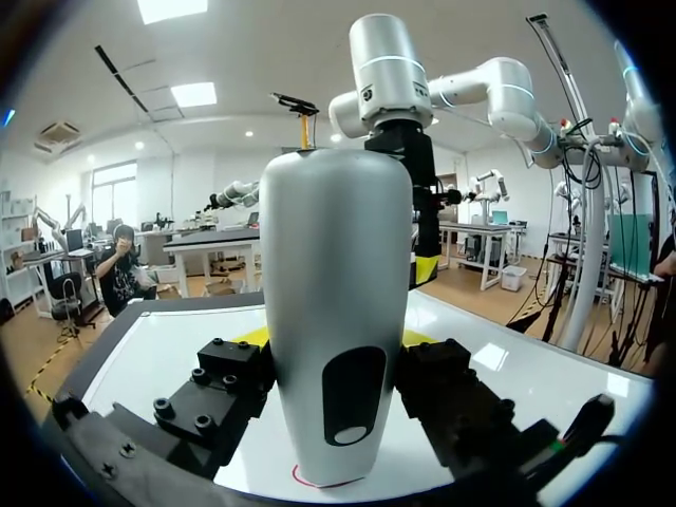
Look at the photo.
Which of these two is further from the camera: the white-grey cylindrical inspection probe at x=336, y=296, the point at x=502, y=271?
The point at x=502, y=271 is the farther one.

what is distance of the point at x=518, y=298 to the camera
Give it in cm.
Maybe 191.8 cm.

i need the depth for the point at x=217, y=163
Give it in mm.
I'd estimate 4167 mm.

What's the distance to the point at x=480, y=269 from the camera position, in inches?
Looks like 125.5 in.

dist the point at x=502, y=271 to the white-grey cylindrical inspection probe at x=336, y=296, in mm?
Best guess: 3086 mm.

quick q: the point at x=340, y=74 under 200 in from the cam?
Yes.

